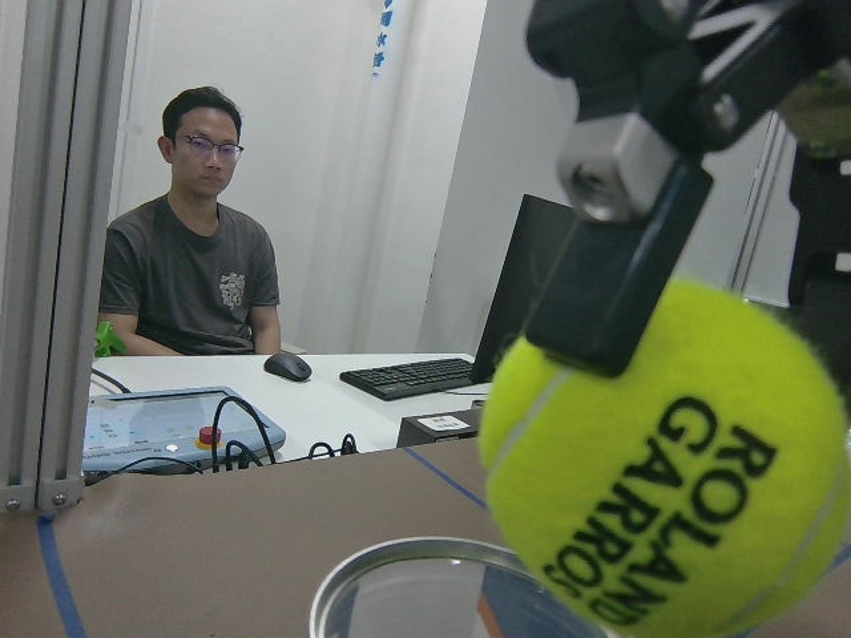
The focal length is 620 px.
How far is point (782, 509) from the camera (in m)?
0.103
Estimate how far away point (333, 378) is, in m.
1.324
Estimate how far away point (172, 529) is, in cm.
51.4
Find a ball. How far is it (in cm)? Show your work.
Position in the image: (669, 492)
Edges: (502, 534), (842, 405)
Size in the image = √((842 - 502)² + (534 - 405)²) = 364 px
True size ≈ 6.8 cm
Depth = focal length × true size / size in the image = 620 × 6.8 / 364 = 11.6 cm
